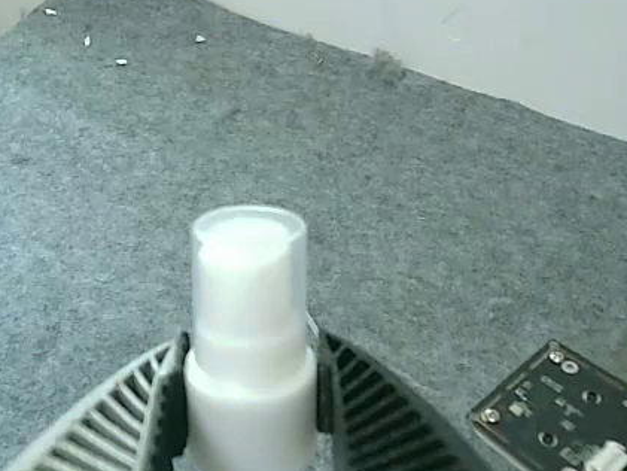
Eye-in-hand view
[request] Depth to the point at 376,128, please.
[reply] Estimated at 48.5cm.
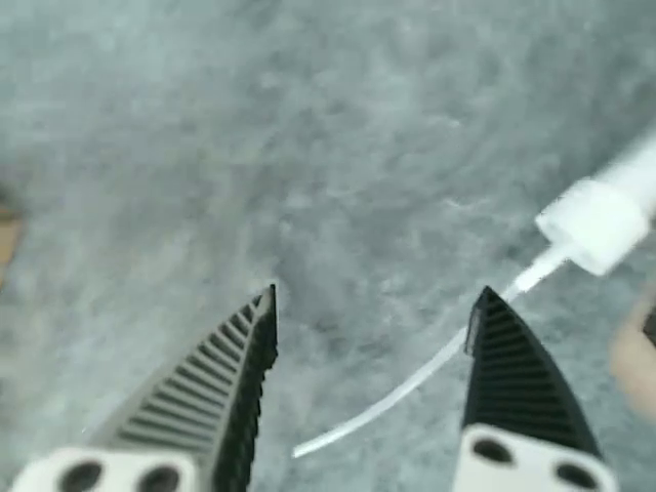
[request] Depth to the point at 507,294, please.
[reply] Estimated at 15.0cm.
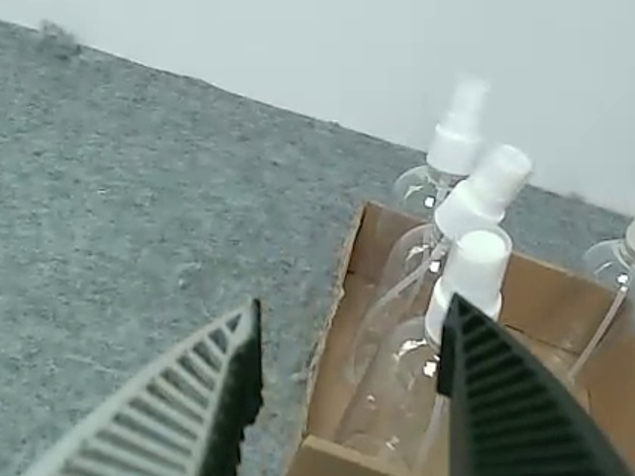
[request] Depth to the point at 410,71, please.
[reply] Estimated at 48.1cm.
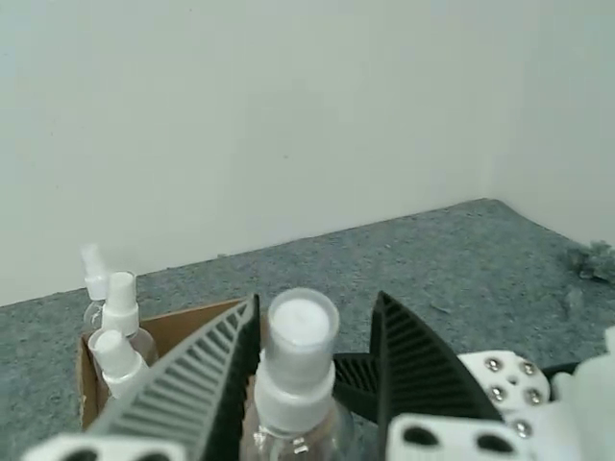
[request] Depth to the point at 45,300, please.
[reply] Estimated at 48.7cm.
